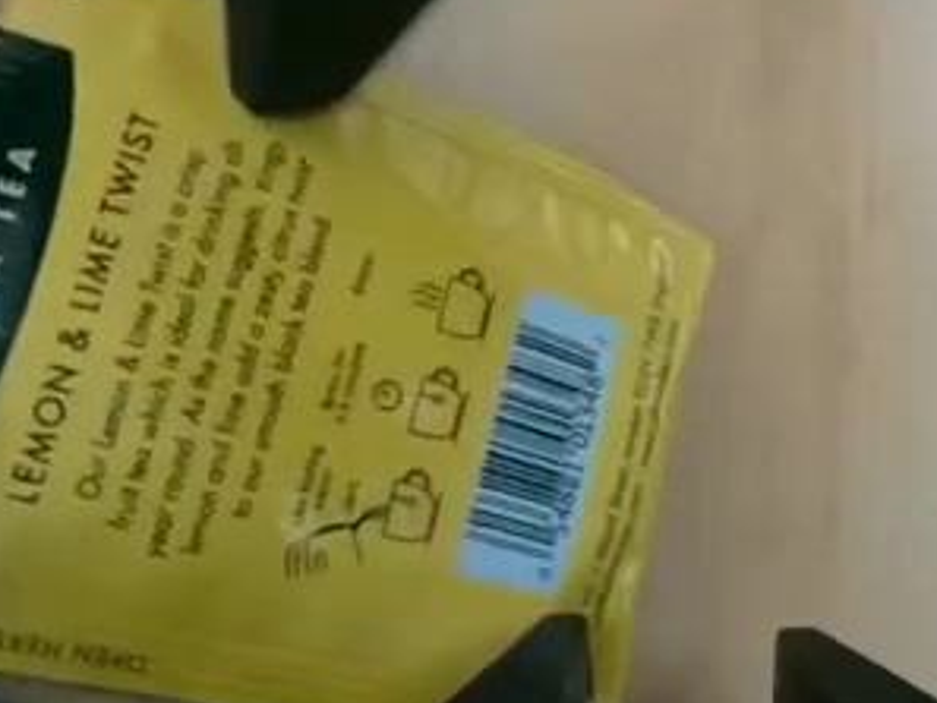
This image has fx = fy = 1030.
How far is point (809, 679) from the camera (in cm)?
9.2
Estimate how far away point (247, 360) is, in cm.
9.4
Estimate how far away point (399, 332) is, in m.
0.102
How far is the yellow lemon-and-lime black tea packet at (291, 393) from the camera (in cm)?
10.1
